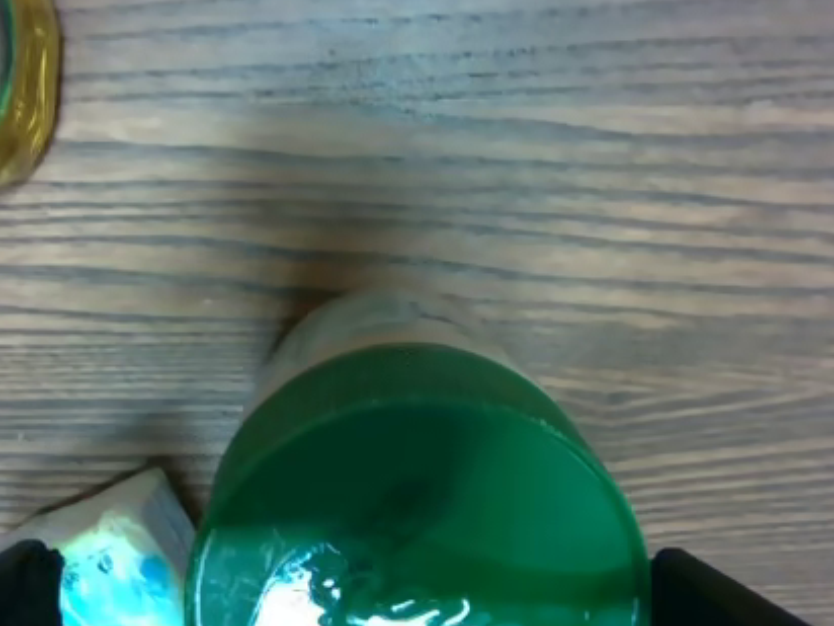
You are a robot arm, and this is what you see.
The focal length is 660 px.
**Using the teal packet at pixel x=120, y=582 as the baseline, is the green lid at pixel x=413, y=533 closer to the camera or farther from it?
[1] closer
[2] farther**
[1] closer

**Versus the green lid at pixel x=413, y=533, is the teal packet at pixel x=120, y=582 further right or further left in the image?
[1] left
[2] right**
[1] left

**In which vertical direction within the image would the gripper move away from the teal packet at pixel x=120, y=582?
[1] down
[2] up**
[2] up

